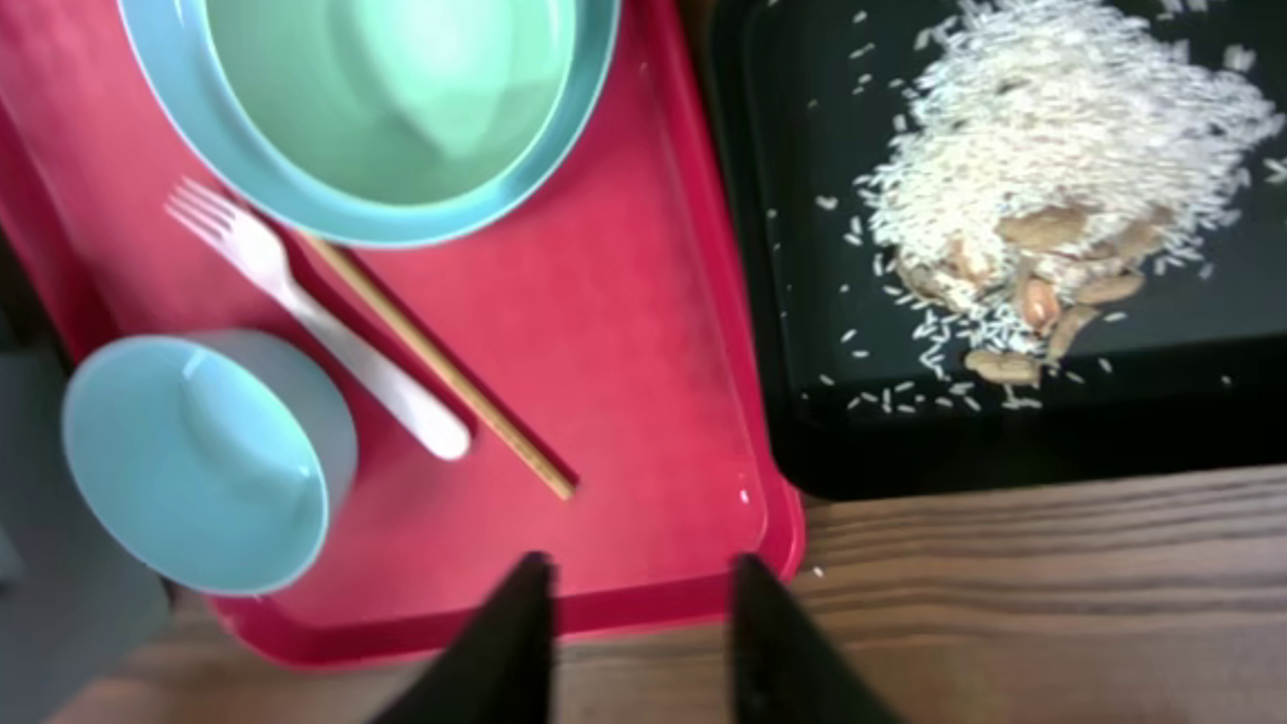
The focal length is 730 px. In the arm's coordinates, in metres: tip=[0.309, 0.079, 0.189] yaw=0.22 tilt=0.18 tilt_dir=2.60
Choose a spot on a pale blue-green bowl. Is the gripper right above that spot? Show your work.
Pale blue-green bowl: at (151, 5)
Spot straight below the gripper: (711, 261)
Gap right in the picture ~ -0.208 m
Gap up in the picture ~ 0.093 m
Picture right, in the arm's axes = (cos(yaw), sin(yaw)) = (cos(0.22), sin(0.22)) = (0.976, 0.218)
Picture up, in the arm's axes = (-sin(yaw), cos(yaw)) = (-0.218, 0.976)
Move = gap right * picture right + gap up * picture up = -0.208 * (0.976, 0.218) + 0.093 * (-0.218, 0.976) = (-0.223, 0.045) m
Goal = tip + move = (0.309, 0.079) + (-0.223, 0.045) = (0.086, 0.124) m
Length of the move = sqrt((-0.223)**2 + 0.045**2) = 0.227 m
Lined up (within 0.02 m)? 0.227 >= 0.02, so no
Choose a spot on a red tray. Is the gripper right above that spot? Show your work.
Red tray: at (581, 305)
Spot straight below the gripper: (711, 261)
Gap right in the picture ~ -0.052 m
Gap up in the picture ~ -0.021 m
Picture right, in the arm's axes = (cos(yaw), sin(yaw)) = (cos(0.22), sin(0.22)) = (0.976, 0.218)
Picture up, in the arm's axes = (-sin(yaw), cos(yaw)) = (-0.218, 0.976)
Move = gap right * picture right + gap up * picture up = -0.052 * (0.976, 0.218) + (-0.021) * (-0.218, 0.976) = (-0.046, -0.032) m
Goal = tip + move = (0.309, 0.079) + (-0.046, -0.032) = (0.263, 0.047) m
Length of the move = sqrt((-0.046)**2 + (-0.032)**2) = 0.056 m
Lined up (within 0.02 m)? 0.056 >= 0.02, so no
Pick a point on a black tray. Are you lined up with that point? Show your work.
Black tray: at (1234, 353)
Spot straight below the gripper: (711, 261)
Gap right in the picture ~ 0.190 m
Gap up in the picture ~ -0.028 m
Picture right, in the arm's axes = (cos(yaw), sin(yaw)) = (cos(0.22), sin(0.22)) = (0.976, 0.218)
Picture up, in the arm's axes = (-sin(yaw), cos(yaw)) = (-0.218, 0.976)
Move = gap right * picture right + gap up * picture up = 0.190 * (0.976, 0.218) + (-0.028) * (-0.218, 0.976) = (0.192, 0.014) m
Goal = tip + move = (0.309, 0.079) + (0.192, 0.014) = (0.501, 0.093) m
Length of the move = sqrt(0.192**2 + 0.014**2) = 0.193 m
Lined up (within 0.02 m)? 0.193 >= 0.02, so no
